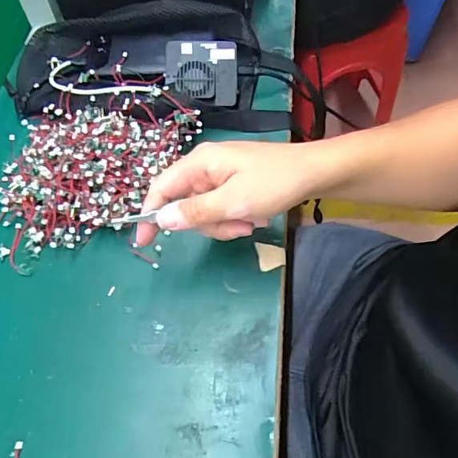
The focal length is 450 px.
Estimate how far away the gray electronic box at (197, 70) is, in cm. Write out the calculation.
Edges: (164, 73), (237, 73)
Actual size: about 7.9 cm
Size in pixels = 237 - 164 = 73 px
Depth = focal length * actual size / size in pixels = 450 * 7.9 / 73 = 48.7 cm
